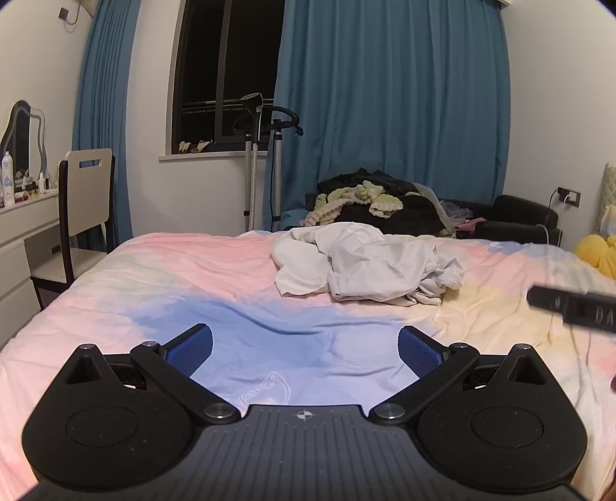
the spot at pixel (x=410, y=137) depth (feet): 5
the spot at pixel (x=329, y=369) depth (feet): 1
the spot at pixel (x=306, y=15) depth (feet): 4
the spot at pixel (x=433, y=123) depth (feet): 5
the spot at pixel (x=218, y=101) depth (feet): 5
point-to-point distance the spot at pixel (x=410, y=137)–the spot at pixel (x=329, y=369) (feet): 5
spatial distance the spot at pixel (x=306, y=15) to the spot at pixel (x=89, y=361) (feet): 6
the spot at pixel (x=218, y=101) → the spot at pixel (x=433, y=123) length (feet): 4
